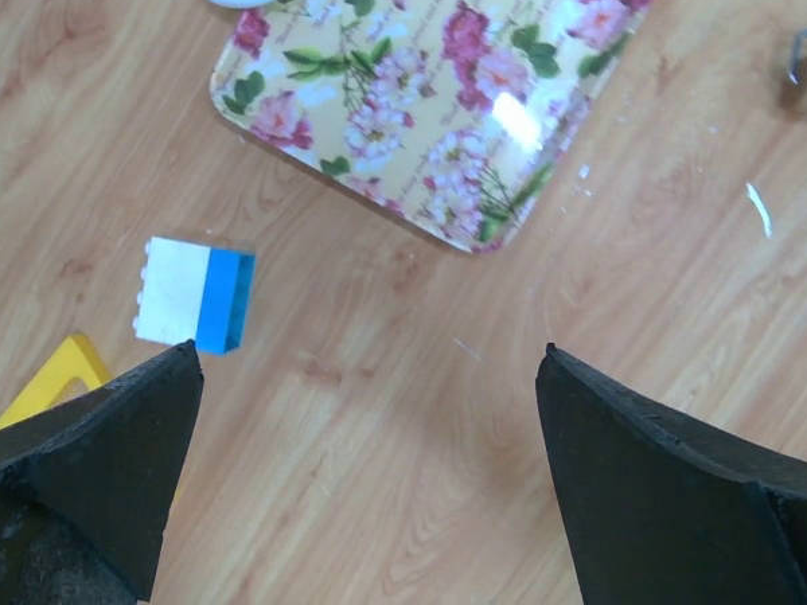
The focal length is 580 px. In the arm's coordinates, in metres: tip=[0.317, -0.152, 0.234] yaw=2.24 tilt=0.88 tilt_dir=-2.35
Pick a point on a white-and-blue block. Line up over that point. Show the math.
White-and-blue block: at (194, 295)
Where the gripper would land: (417, 310)
Error right in the picture ≈ -0.134 m
Error up in the picture ≈ 0.008 m
Picture right, in the arm's axes = (cos(yaw), sin(yaw)) = (cos(2.24), sin(2.24)) = (-0.620, 0.784)
Picture up, in the arm's axes = (-sin(yaw), cos(yaw)) = (-0.784, -0.620)
Move = error right × picture right + error up × picture up = -0.134 × (-0.620, 0.784) + 0.008 × (-0.784, -0.620) = (0.077, -0.110) m
Goal = tip + move = (0.317, -0.152) + (0.077, -0.110) = (0.394, -0.262) m
Distance to move = √(0.077² + (-0.110)²) = 0.134 m
Lined up before moving (within 0.02 m)? 0.134 ≥ 0.02, so no
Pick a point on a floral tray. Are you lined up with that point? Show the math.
Floral tray: at (416, 74)
Where the gripper would land: (417, 310)
Error right in the picture ≈ -0.002 m
Error up in the picture ≈ 0.147 m
Picture right, in the arm's axes = (cos(yaw), sin(yaw)) = (cos(2.24), sin(2.24)) = (-0.620, 0.784)
Picture up, in the arm's axes = (-sin(yaw), cos(yaw)) = (-0.784, -0.620)
Move = error right × picture right + error up × picture up = -0.002 × (-0.620, 0.784) + 0.147 × (-0.784, -0.620) = (-0.114, -0.093) m
Goal = tip + move = (0.317, -0.152) + (-0.114, -0.093) = (0.203, -0.245) m
Distance to move = √((-0.114)² + (-0.093)²) = 0.147 m
Lined up (within 0.02 m)? 0.147 ≥ 0.02, so no
